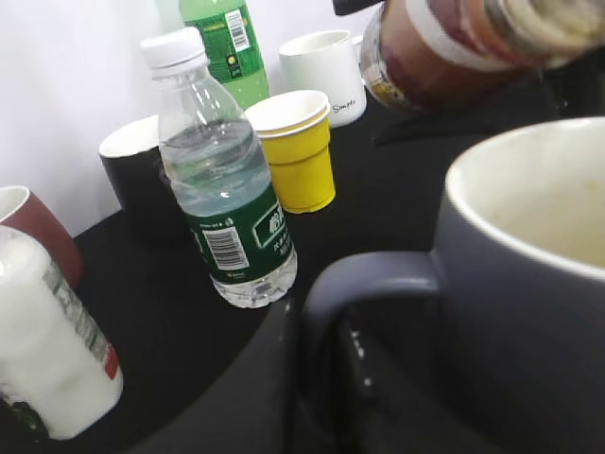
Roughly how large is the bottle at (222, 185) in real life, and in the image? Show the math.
True size ~ 17.0 cm
Opposite edges: (168, 33), (265, 304)
Size in the image = sqrt((265 - 168)**2 + (304 - 33)**2) = 288 px
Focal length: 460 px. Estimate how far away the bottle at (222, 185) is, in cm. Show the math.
Distance = focal length * true size / size in the image = 460 * 17.0 / 288 = 27.2 cm
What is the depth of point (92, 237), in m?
0.437
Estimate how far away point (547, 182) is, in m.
0.116
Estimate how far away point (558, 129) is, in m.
0.111
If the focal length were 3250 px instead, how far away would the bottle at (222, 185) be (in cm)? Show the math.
Distance = focal length * true size / size in the image = 3250 * 17.0 / 288 = 191.8 cm
